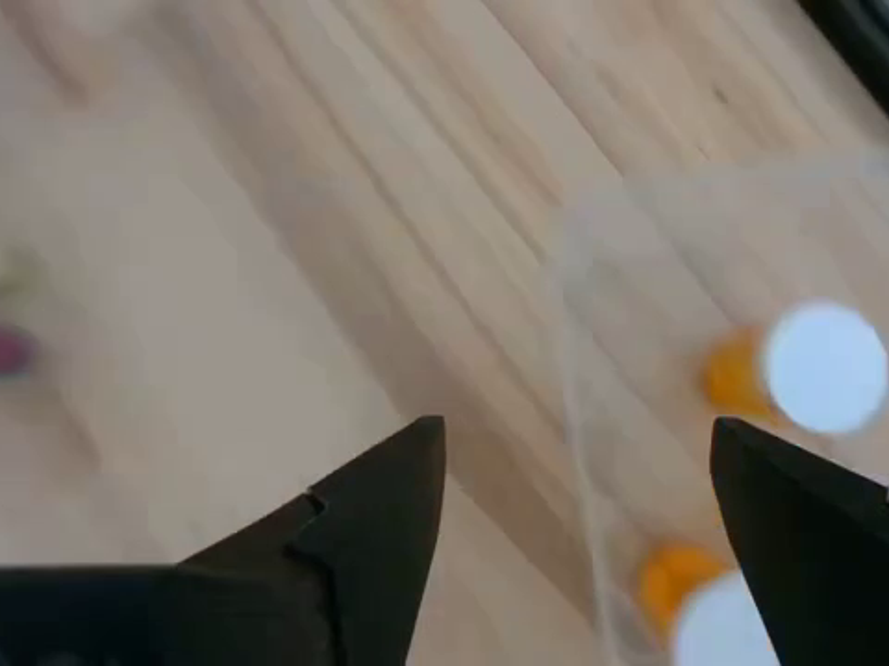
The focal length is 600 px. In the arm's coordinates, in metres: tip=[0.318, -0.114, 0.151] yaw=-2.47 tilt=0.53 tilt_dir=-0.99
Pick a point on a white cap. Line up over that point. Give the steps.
White cap: at (823, 348)
Going straight down, the gripper lands at: (534, 439)
Offset right in the image ~ 0.100 m
Offset up in the image ~ 0.033 m
Image right, in the arm's axes = (cos(yaw), sin(yaw)) = (cos(-2.47), sin(-2.47)) = (-0.783, -0.622)
Image up, in the arm's axes = (-sin(yaw), cos(yaw)) = (0.622, -0.783)
Move = offset right * image right + offset up * image up = 0.100 * (-0.783, -0.622) + 0.033 * (0.622, -0.783) = (-0.058, -0.088) m
New position = tip + move = (0.318, -0.114) + (-0.058, -0.088) = (0.260, -0.202) m
Length of the move = sqrt((-0.058)**2 + (-0.088)**2) = 0.105 m
Lined up before the move (within 0.02 m)? 0.105 >= 0.02, so no
